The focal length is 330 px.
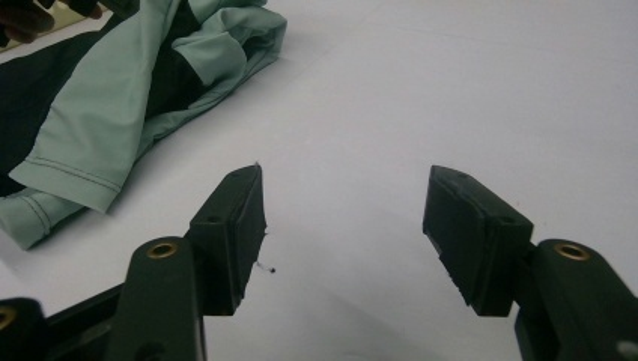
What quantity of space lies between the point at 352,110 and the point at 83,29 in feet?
1.131

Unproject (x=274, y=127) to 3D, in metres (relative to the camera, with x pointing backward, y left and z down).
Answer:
(-0.216, 0.029, -0.035)

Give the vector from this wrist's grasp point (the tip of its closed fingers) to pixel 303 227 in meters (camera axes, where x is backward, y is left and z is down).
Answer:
(-0.047, 0.016, 0.017)

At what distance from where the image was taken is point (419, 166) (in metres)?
0.183

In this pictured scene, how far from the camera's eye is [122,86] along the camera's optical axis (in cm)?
18.8

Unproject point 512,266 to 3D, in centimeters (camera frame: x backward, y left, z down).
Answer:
(-7.3, -4.3, 1.9)

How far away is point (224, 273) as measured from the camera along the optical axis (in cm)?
7.1

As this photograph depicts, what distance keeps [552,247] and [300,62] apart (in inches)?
9.53

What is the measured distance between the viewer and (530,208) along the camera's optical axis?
0.159 meters

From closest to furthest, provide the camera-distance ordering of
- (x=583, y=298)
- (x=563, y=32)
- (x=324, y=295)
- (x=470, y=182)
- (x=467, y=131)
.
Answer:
(x=583, y=298) → (x=470, y=182) → (x=324, y=295) → (x=467, y=131) → (x=563, y=32)

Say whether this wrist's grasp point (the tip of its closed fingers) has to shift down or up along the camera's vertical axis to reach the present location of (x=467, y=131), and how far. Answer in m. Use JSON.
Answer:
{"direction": "up", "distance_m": 0.036}

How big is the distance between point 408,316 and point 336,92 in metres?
0.163

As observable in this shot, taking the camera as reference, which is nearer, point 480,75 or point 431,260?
point 431,260

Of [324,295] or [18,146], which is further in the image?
[18,146]

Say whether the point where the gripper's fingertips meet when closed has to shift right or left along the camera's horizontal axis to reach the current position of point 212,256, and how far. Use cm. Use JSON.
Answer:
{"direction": "left", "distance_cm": 3.2}

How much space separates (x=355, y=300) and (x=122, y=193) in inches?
5.61

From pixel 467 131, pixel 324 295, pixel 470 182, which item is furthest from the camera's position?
pixel 467 131

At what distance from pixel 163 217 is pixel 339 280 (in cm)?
9.8

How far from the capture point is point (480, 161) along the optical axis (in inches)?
7.17

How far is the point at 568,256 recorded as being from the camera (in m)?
0.066

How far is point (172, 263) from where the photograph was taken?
2.51 inches

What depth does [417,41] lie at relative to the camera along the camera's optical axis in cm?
28.6

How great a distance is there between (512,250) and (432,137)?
0.136 m

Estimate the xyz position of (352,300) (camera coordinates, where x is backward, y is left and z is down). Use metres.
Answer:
(-0.133, -0.014, 0.049)

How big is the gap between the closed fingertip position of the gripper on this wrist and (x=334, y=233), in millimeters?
48

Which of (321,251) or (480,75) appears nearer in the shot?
(321,251)

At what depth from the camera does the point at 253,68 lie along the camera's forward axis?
0.262 m
